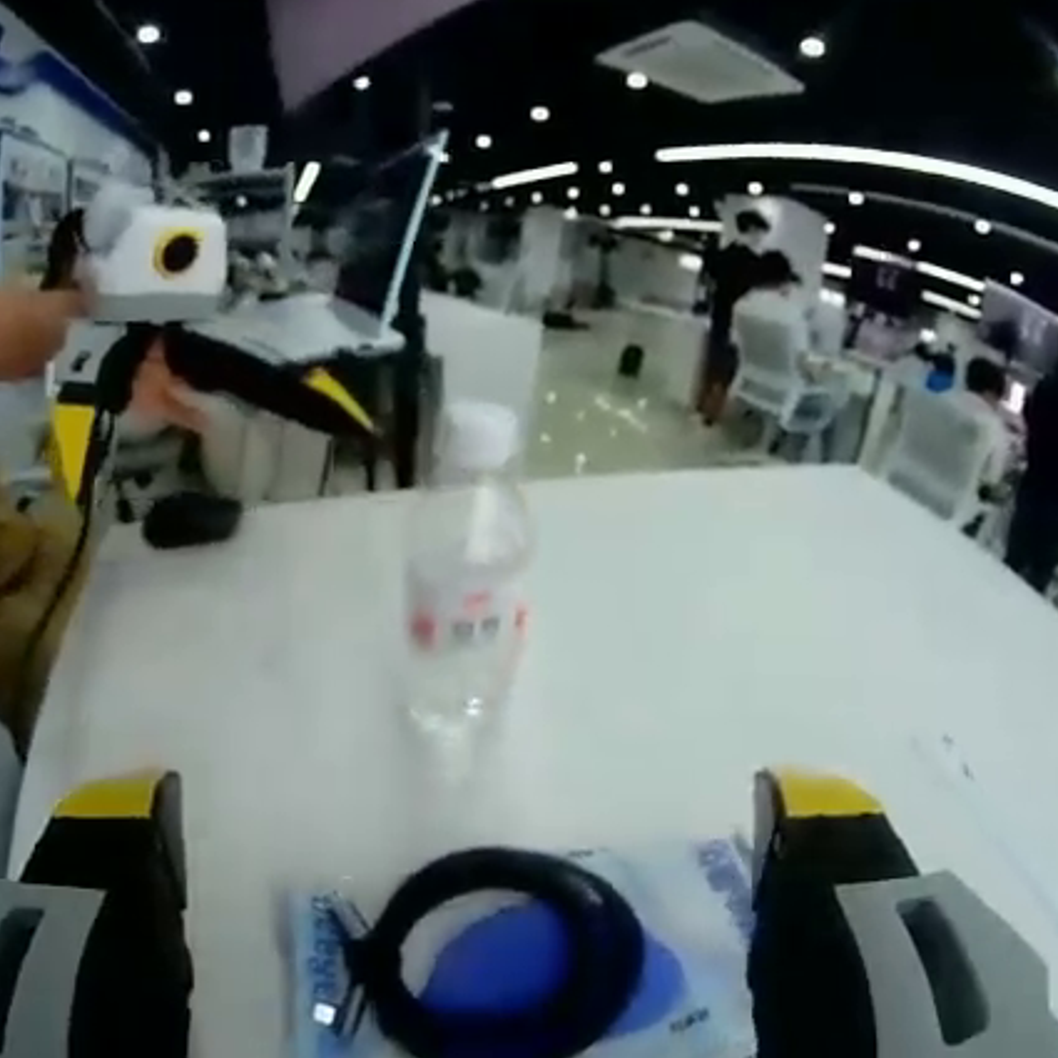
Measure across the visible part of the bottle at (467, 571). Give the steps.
True size ≈ 5.2 cm
Opposite edges: (406, 568), (523, 574)
Apparent size = √((523 − 406)² + (574 − 568)²) = 117 px
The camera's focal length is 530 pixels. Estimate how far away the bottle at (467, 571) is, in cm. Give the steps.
Distance from the camera = focal length × true size / apparent size = 530 × 5.2 / 117 = 23.6 cm
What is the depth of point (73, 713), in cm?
25.6
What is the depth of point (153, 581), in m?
0.383
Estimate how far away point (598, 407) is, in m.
3.746
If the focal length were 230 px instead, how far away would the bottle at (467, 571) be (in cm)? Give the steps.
Distance from the camera = focal length × true size / apparent size = 230 × 5.2 / 117 = 10.2 cm
